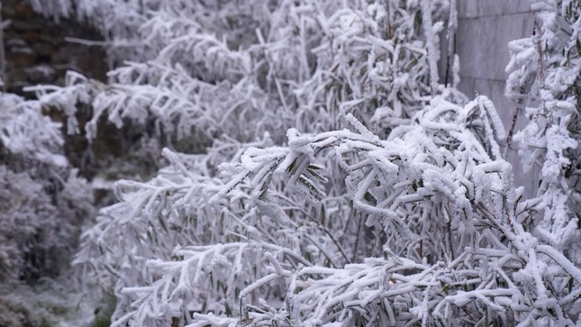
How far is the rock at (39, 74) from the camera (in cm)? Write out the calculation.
Endpoints: (25, 72), (54, 70)
Physical size ≈ 30.5 cm
Apparent size = √((54 − 25)² + (72 − 70)²) = 29 px
Focal length ≈ 610 px
Depth = focal length × physical size ÷ apparent size = 610 × 30.5 ÷ 29 = 641.6 cm
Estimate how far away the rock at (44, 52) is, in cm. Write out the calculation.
Endpoints: (31, 48), (54, 48)
Physical size ≈ 23.6 cm
Apparent size = 54 − 31 = 23 px
Depth = focal length × physical size ÷ apparent size = 610 × 23.6 ÷ 23 = 625.9 cm
